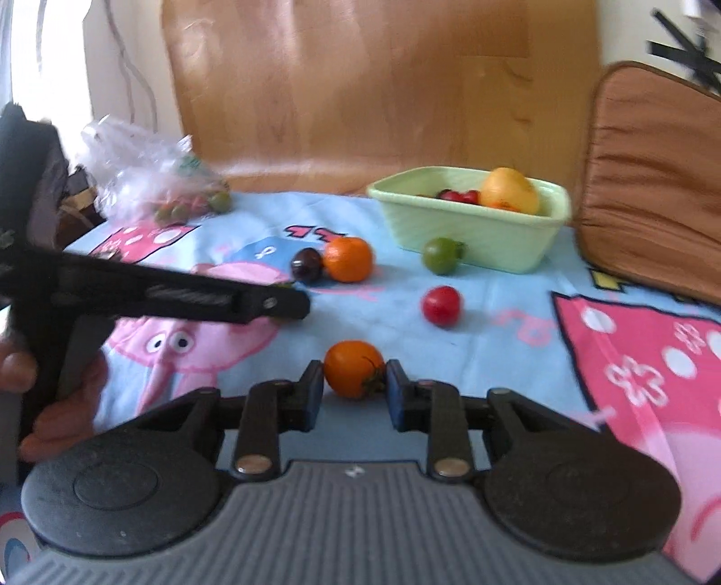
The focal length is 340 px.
### the depth at the basin? Give it in cm.
It's 23.5 cm away.

### Point to the cloth, then give the depth in cm.
<496, 342>, 18.0 cm

### Point to a red tomato, then give the depth in cm.
<442, 305>, 19.1 cm

